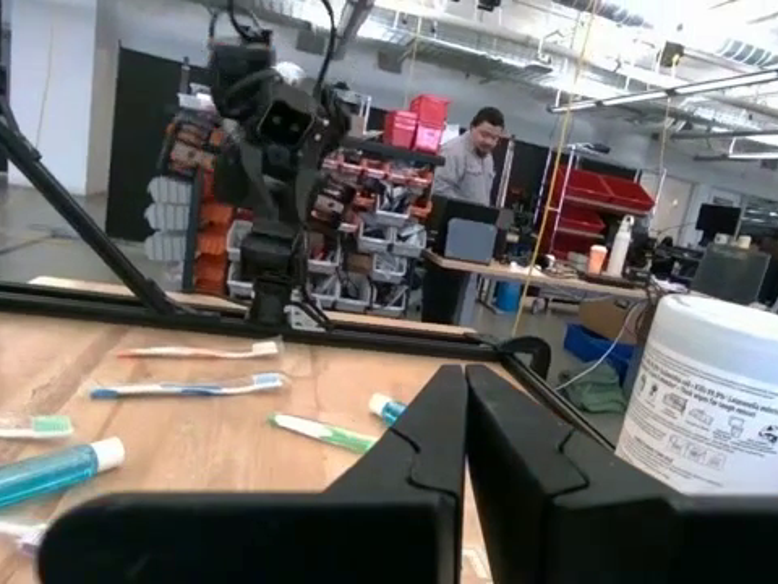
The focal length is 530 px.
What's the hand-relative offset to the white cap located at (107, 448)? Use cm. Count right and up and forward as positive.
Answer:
[-24.0, -19.1, 23.2]
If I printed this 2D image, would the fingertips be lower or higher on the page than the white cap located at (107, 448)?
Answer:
higher
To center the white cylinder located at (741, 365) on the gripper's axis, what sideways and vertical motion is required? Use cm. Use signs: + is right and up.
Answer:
[17.9, -8.7]
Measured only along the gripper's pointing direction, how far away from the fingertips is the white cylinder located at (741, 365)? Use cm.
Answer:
17.1
